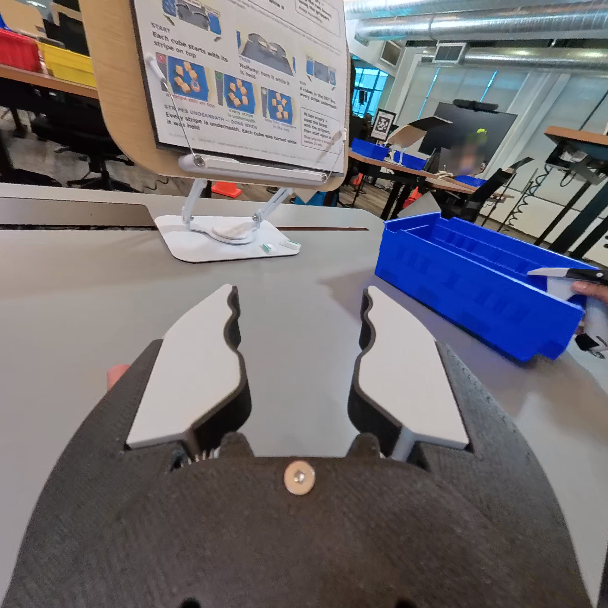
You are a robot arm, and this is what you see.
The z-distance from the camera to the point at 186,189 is 270.4 centimeters.
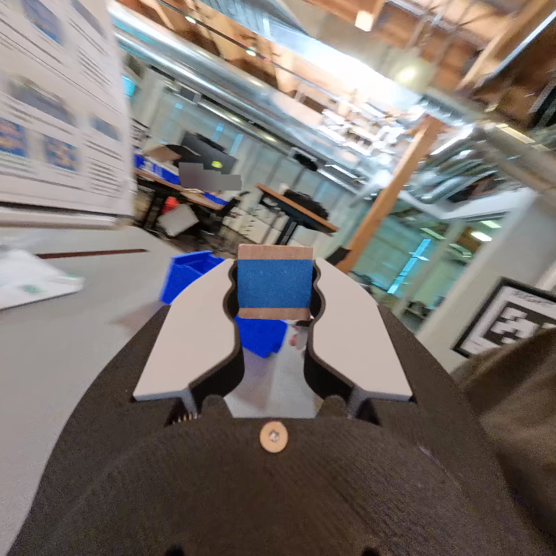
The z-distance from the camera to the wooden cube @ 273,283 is 12.2 centimeters.
